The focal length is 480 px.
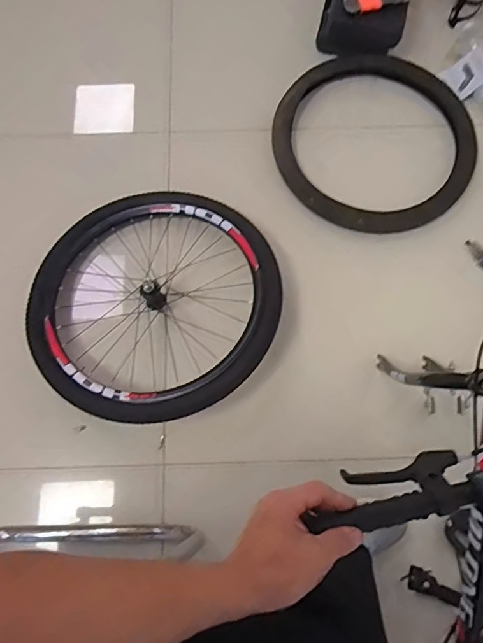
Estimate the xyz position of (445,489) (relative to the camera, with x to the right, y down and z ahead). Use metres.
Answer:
(0.202, 0.166, 0.477)

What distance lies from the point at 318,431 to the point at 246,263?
39.4cm

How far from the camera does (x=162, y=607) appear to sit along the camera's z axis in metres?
0.372

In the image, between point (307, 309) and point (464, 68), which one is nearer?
point (307, 309)

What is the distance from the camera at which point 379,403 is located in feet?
3.373

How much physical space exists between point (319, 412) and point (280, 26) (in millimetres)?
938

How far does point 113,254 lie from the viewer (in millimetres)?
1130

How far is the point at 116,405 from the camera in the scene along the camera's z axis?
3.032ft

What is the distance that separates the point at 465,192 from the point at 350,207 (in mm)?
281

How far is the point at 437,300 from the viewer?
1.055 metres

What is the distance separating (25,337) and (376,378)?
73.5cm

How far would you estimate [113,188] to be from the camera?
1.264 m

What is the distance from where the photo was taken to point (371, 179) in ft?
3.744

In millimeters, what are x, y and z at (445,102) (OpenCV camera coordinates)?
(510, -547, 1207)

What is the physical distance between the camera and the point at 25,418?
98.4 cm

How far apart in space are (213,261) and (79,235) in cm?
32.8

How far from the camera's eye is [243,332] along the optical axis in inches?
38.24

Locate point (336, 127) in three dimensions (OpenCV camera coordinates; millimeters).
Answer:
(236, -486, 1205)

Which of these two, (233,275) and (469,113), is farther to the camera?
(469,113)

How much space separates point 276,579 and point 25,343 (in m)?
0.760

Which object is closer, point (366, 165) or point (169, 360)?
point (169, 360)
